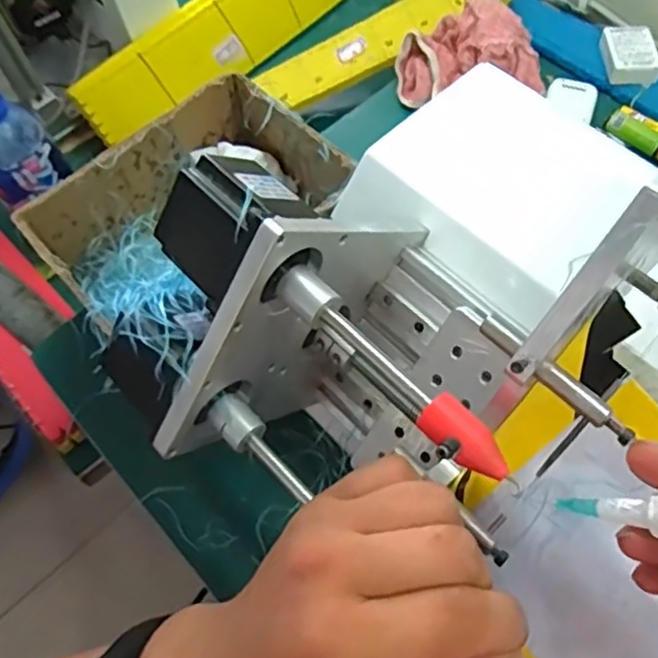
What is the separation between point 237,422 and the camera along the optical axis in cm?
32.8

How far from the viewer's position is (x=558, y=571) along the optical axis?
30.6cm

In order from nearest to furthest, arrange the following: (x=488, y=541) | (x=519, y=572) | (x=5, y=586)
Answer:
(x=488, y=541)
(x=519, y=572)
(x=5, y=586)

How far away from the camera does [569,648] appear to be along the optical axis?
0.305 meters

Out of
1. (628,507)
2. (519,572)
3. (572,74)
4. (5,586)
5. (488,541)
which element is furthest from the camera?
(5,586)

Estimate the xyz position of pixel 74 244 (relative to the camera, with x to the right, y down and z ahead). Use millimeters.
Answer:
(-193, -64, 504)

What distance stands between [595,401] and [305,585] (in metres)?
0.130

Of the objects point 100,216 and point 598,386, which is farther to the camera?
point 100,216

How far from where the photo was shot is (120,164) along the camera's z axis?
1.587 ft

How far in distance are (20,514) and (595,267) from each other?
4.011 ft

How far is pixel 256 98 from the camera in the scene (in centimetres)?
48.3

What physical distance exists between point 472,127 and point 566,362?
177mm

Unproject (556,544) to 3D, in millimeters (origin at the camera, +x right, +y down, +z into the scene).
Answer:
(109, 103, 305)

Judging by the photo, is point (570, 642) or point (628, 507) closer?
point (628, 507)

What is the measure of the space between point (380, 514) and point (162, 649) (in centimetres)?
13.1

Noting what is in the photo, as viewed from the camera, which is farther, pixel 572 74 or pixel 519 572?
pixel 572 74

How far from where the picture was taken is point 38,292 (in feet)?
2.028

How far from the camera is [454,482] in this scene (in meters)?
0.296

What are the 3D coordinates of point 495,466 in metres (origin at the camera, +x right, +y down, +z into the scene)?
(0.067, 0.055, 0.256)

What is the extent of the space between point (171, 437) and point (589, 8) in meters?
0.582

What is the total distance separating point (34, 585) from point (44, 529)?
98mm

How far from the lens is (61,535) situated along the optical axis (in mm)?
1221

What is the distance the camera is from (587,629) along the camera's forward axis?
0.301 meters
